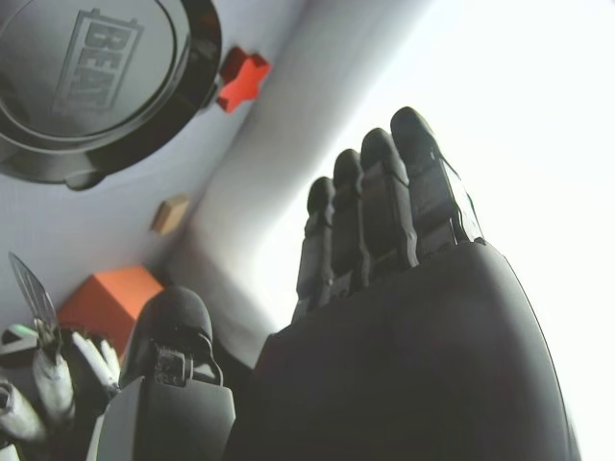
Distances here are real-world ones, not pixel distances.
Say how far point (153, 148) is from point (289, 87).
22.5 cm
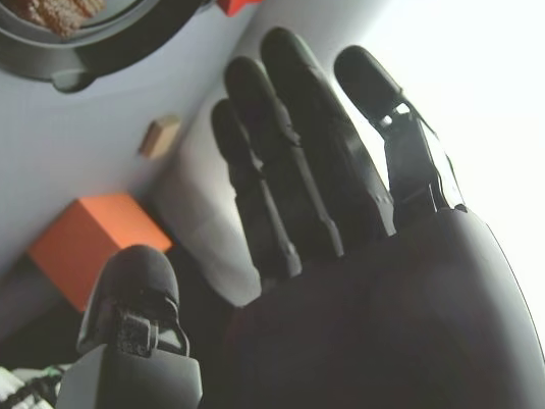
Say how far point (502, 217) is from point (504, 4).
26.5 cm
